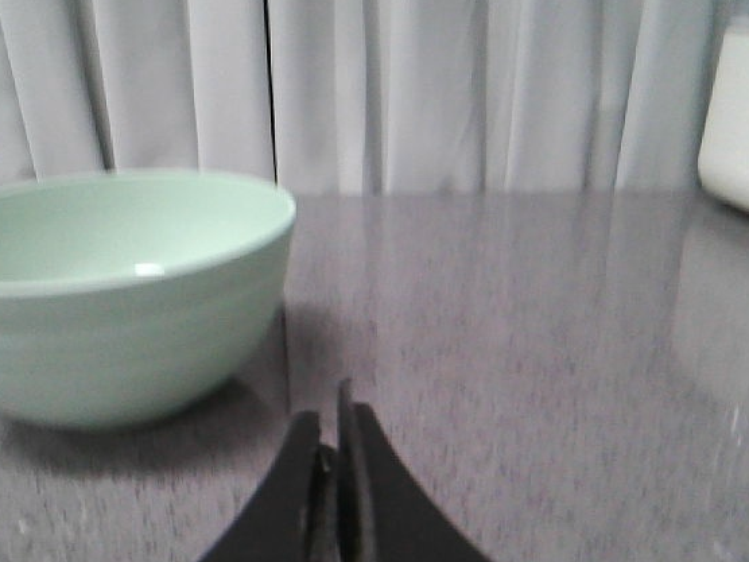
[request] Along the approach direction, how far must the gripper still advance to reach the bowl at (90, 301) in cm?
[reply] About 13.5 cm.
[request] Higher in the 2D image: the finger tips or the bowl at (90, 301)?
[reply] The bowl at (90, 301).
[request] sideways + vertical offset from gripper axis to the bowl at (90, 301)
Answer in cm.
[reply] 9.2 cm left, 2.6 cm down.
